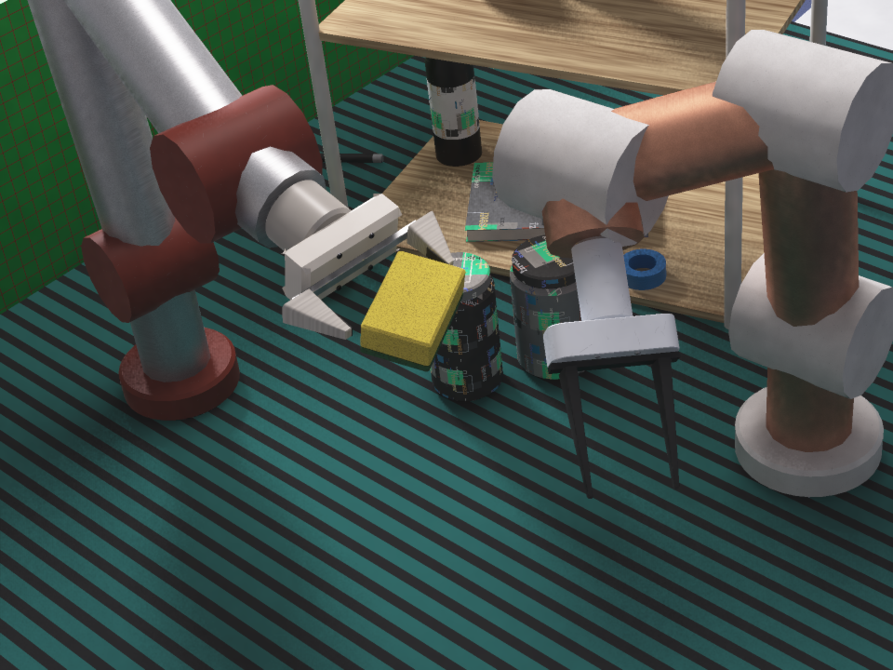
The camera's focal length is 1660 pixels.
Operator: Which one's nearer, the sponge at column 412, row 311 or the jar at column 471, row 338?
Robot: The sponge
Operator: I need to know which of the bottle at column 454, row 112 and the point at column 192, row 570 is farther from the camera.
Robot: The bottle at column 454, row 112
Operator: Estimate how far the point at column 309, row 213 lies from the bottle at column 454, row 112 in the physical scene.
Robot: Around 0.79 meters
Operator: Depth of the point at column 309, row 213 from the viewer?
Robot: Around 1.31 meters
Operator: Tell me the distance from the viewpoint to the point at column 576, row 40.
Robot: Around 1.78 meters
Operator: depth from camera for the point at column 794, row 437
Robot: Around 1.60 meters
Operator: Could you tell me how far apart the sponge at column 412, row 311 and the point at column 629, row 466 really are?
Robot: Around 0.48 meters
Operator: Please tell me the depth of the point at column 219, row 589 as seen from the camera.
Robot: Around 1.59 meters
